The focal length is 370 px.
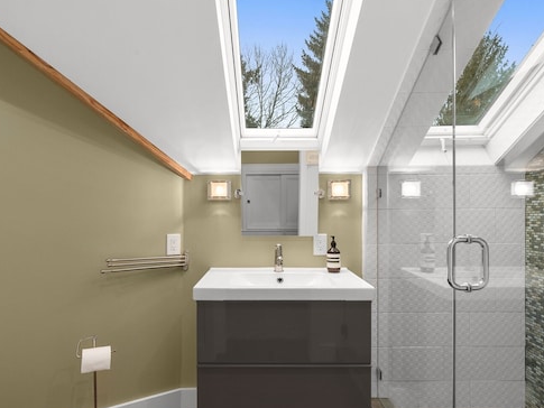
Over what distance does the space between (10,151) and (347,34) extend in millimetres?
1567

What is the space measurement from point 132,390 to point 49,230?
98cm

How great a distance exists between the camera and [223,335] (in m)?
1.67

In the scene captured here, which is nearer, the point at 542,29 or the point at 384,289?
the point at 542,29

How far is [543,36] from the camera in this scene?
92 cm

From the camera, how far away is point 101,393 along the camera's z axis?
6.20 feet

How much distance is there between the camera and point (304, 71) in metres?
1.95

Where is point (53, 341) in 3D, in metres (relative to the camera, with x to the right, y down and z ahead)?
(-1.05, 0.66, 1.75)

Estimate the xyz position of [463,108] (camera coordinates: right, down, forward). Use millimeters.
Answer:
(660, -329, 1325)

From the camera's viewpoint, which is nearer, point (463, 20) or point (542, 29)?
point (542, 29)

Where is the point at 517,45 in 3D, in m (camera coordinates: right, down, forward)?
(0.66, -0.43, 1.05)

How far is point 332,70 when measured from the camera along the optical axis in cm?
182

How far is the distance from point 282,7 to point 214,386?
1.74 meters

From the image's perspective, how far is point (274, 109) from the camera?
217 cm

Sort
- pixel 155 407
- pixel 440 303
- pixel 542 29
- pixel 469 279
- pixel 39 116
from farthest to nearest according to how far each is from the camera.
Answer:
pixel 155 407 → pixel 39 116 → pixel 440 303 → pixel 469 279 → pixel 542 29

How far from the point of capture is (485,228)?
118 centimetres

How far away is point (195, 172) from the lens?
2.29 m

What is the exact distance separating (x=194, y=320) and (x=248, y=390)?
27.0 inches

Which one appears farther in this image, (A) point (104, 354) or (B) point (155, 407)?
(B) point (155, 407)

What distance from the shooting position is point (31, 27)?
137 cm

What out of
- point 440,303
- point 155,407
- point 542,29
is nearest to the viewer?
point 542,29

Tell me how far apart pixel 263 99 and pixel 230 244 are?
88 centimetres

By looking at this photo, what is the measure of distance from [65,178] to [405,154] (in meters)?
1.65
